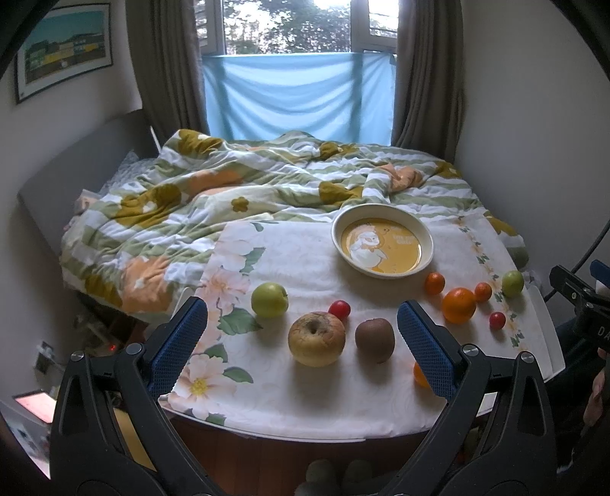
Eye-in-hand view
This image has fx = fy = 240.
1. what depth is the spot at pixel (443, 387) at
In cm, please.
I'd estimate 6.2 centimetres.
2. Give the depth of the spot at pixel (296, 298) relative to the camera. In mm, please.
366 millimetres or so.
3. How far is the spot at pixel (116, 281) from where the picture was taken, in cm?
I'd say 63.0 centimetres.
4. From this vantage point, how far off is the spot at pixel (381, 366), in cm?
The camera is 27.1 centimetres from the spot at pixel (381, 366).
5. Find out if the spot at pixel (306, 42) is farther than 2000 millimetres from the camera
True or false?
False
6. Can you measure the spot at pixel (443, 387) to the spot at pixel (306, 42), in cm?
Around 168.9 centimetres.
